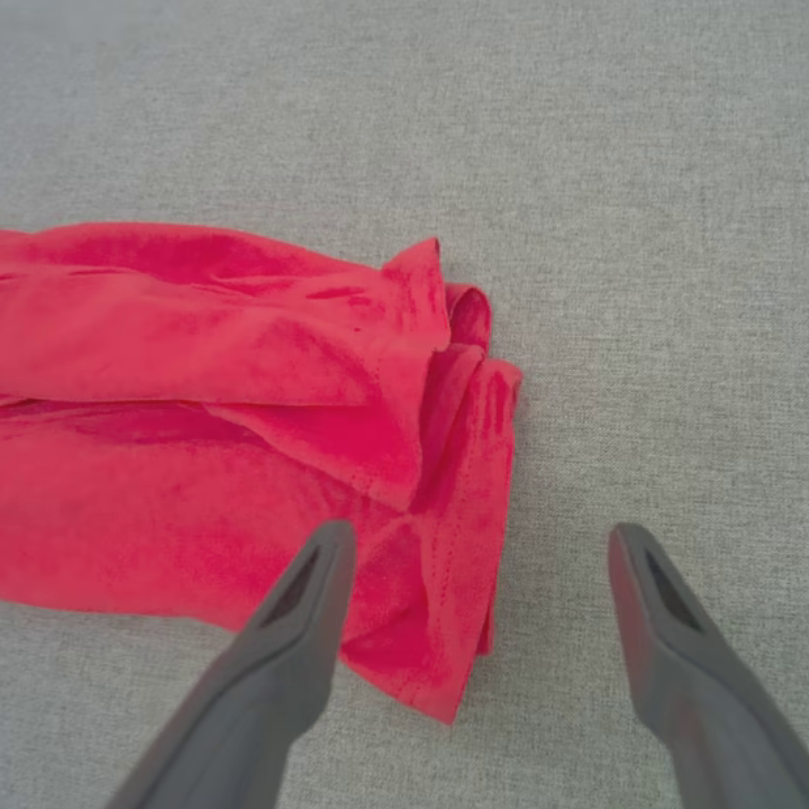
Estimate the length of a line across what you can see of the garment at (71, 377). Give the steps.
Actual size ≈ 13.5 cm
Opposite edges: (47, 606), (88, 225)
Apparent size = √((88 − 47)² + (606 − 225)²) = 383 px
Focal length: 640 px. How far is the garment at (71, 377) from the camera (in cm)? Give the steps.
Distance from the camera = focal length × actual size / apparent size = 640 × 13.5 / 383 = 22.6 cm
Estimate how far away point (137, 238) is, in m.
0.23
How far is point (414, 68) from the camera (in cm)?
27.4
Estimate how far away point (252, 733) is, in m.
0.07
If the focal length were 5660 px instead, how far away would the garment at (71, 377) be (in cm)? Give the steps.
Distance from the camera = focal length × actual size / apparent size = 5660 × 13.5 / 383 = 199.5 cm
